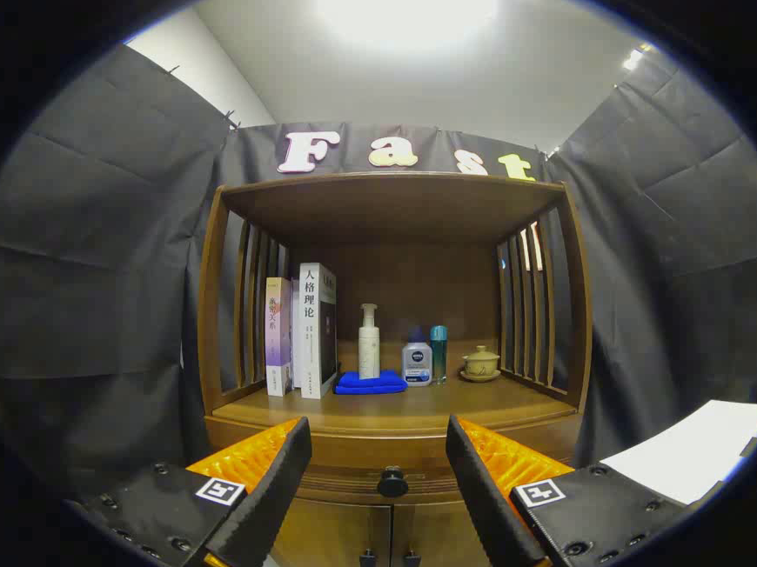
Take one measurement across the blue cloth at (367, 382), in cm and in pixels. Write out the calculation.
Physical size: about 12.5 cm
Opposite edges: (336, 383), (404, 381)
Size in the image = sqrt((404 - 336)^2 + (383 - 381)^2) = 68 px
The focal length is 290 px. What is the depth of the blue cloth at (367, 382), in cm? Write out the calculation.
Depth = focal length * physical size / size in the image = 290 * 12.5 / 68 = 53.3 cm
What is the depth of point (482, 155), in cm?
116.2
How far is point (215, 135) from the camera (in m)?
0.90
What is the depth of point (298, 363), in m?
0.49
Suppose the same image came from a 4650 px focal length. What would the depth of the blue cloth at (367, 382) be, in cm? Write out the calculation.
Depth = focal length * physical size / size in the image = 4650 * 12.5 / 68 = 854.8 cm
